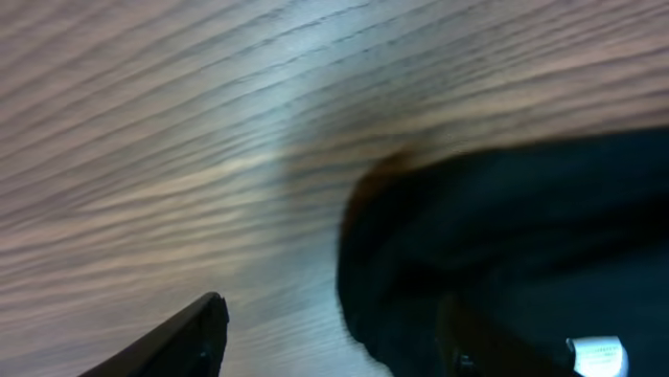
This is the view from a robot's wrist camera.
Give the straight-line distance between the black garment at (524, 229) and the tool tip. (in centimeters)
approx. 11.7cm
